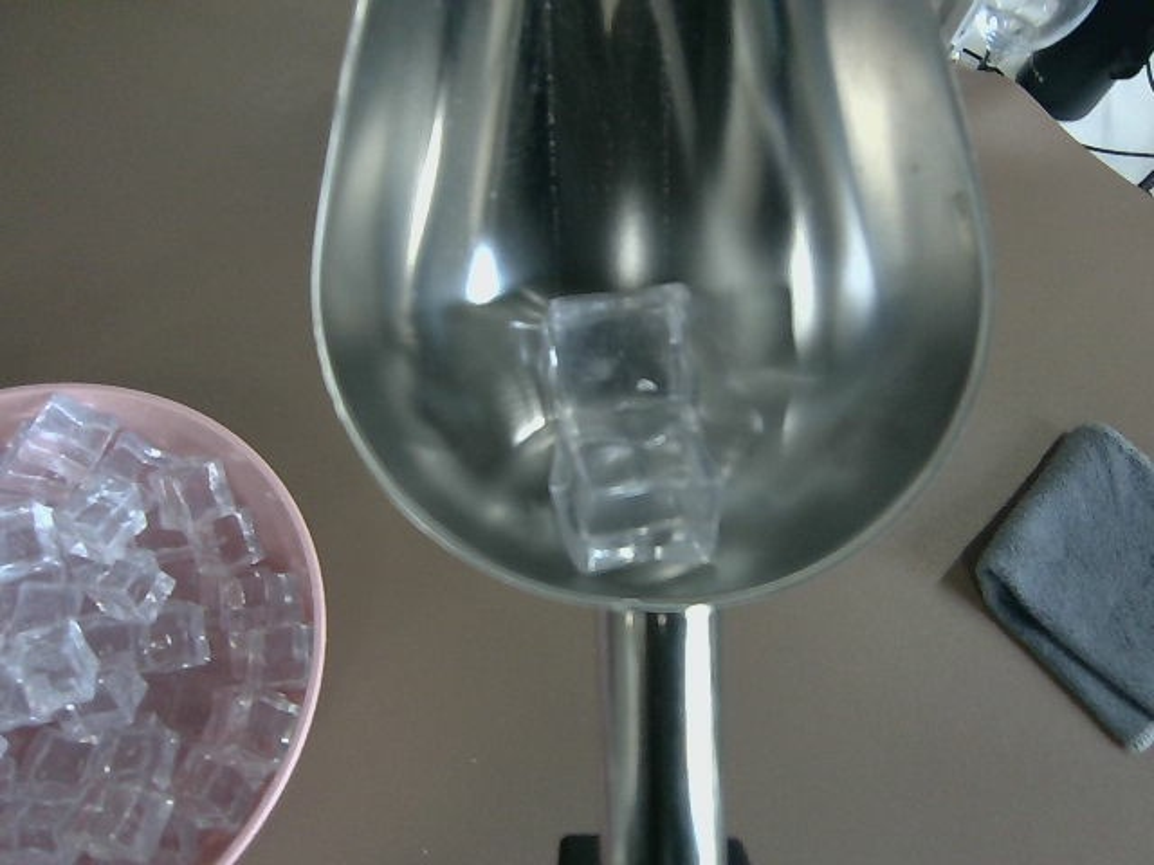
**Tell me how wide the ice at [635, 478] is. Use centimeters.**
2.8

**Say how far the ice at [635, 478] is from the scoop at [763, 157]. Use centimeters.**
7.4

